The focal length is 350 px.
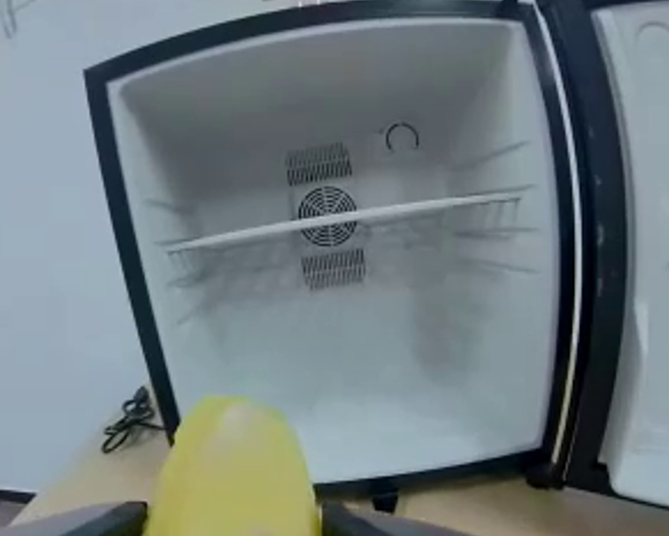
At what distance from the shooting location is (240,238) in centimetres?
32.6

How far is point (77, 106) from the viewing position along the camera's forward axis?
0.915 meters

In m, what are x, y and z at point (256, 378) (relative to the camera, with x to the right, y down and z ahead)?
(-0.118, 0.172, 0.514)

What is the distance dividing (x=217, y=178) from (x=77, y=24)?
107.9cm

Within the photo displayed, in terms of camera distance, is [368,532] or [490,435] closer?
[368,532]

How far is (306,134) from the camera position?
1.584 feet

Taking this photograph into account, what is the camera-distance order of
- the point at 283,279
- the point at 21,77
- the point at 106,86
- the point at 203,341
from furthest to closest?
the point at 21,77, the point at 283,279, the point at 203,341, the point at 106,86

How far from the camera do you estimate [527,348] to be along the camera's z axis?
35.5 centimetres

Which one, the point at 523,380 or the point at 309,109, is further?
the point at 309,109

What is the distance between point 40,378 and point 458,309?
1416 millimetres

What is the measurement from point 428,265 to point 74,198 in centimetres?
108.2

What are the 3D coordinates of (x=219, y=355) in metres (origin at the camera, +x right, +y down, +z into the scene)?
(-0.158, 0.121, 0.455)

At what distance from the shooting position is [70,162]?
0.928m

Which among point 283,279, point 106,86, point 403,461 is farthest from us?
point 283,279

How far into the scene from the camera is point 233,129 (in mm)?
435

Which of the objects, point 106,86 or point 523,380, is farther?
point 523,380

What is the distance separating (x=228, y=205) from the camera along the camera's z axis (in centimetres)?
47.9

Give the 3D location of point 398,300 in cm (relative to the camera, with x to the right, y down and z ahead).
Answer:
(9.6, 4.6, 53.0)

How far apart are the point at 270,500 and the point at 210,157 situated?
46.7 cm

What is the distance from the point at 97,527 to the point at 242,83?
371 mm

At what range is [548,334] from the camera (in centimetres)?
33.0

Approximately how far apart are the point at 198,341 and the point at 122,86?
10.93 inches

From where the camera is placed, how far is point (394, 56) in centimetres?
33.8
